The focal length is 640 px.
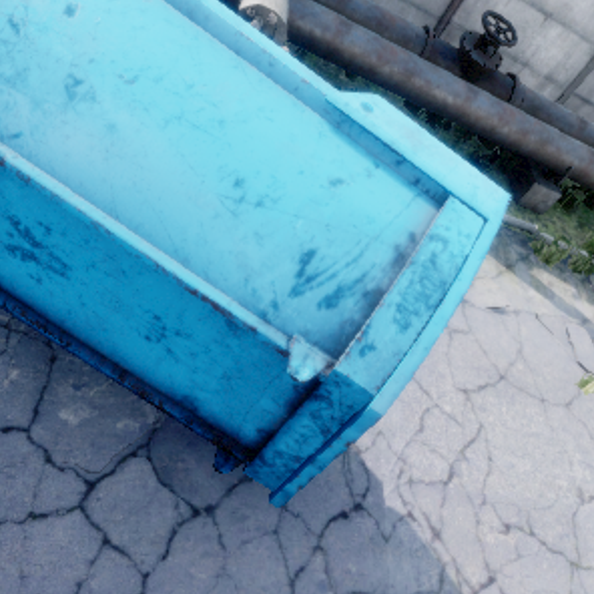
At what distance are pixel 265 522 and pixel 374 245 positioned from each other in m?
2.64

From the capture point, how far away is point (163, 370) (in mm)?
4506

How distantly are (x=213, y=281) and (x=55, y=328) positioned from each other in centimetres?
157

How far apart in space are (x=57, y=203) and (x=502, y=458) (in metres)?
4.95

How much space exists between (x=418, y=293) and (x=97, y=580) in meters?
2.86

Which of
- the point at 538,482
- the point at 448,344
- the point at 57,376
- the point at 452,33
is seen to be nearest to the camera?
the point at 57,376

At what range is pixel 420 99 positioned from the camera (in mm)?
8629

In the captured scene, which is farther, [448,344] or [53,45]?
[448,344]

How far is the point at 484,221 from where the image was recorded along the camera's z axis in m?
3.85

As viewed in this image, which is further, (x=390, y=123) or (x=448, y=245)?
(x=390, y=123)

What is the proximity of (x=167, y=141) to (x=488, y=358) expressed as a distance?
198 inches

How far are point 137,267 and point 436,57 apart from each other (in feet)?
22.6

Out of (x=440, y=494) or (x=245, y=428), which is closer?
(x=245, y=428)

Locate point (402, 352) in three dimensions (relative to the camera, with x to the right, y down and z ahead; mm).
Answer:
(596, 301, 3481)

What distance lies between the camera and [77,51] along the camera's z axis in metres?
3.66

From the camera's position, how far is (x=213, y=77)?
3772mm

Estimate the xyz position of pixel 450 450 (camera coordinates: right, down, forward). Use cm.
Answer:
(157, 155, 632)

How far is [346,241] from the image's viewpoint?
11.9 feet

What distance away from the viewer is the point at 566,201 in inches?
414

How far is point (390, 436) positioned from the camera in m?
6.13

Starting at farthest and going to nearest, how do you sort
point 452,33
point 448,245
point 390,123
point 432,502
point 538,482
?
point 452,33 > point 538,482 > point 432,502 > point 390,123 > point 448,245

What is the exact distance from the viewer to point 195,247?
367 cm

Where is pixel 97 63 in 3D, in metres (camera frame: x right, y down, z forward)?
(-1.01, -1.24, 3.66)
